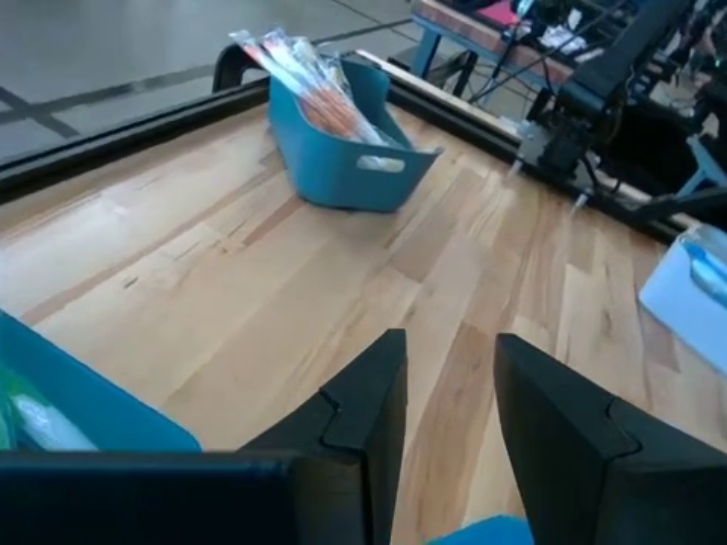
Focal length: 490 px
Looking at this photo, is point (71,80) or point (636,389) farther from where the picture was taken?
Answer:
Point (71,80)
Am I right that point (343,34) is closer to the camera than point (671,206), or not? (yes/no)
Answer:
No
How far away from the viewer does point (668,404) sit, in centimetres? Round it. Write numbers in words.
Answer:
Forty-two centimetres
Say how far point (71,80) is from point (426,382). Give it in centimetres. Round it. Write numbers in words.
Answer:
Two hundred fifty centimetres
